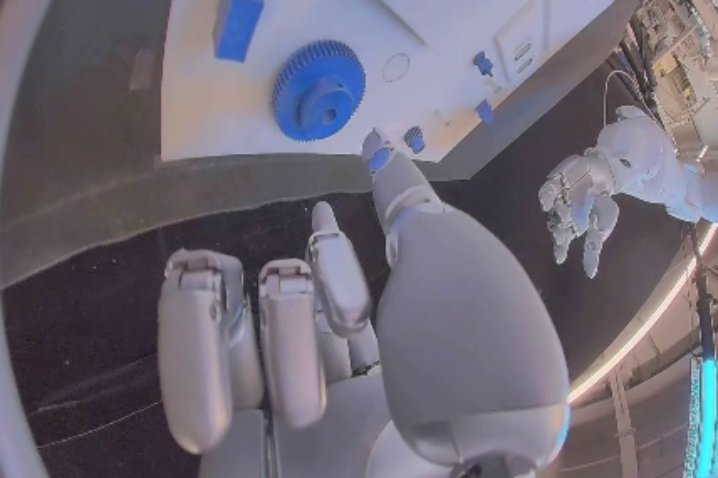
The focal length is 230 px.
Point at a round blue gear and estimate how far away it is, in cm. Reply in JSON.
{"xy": [321, 88], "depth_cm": 11.5}
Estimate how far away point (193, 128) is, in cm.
9.5
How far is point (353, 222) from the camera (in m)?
0.802
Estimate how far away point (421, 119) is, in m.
0.251
